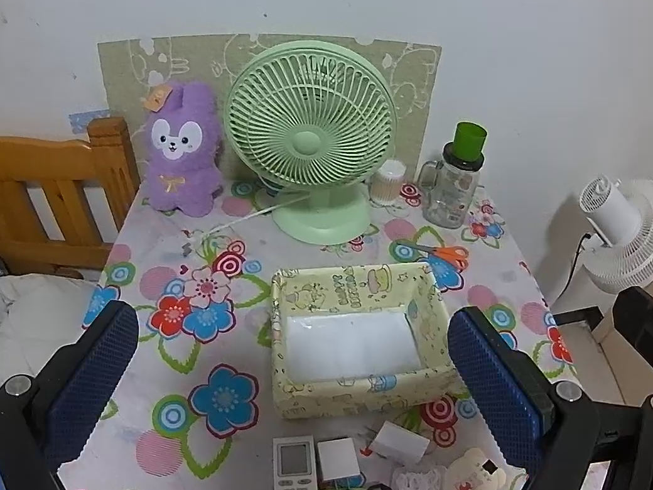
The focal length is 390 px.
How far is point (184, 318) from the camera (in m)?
0.503
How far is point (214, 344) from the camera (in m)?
0.472
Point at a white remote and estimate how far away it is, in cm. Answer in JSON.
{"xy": [294, 474], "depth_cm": 32.1}
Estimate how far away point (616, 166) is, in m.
0.757
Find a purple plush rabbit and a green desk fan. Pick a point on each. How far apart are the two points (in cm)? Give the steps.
Purple plush rabbit: at (183, 176), depth: about 62.4 cm
Green desk fan: at (309, 117), depth: about 43.7 cm
Difference across the image: about 20.8 cm
Depth difference = 62.4 - 43.7 = 18.7 cm
Distance = sqrt(difference across the image^2 + depth difference^2) = sqrt(20.8^2 + 18.7^2) = 28.0 cm
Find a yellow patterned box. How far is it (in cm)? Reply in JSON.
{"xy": [343, 289], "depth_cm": 47.2}
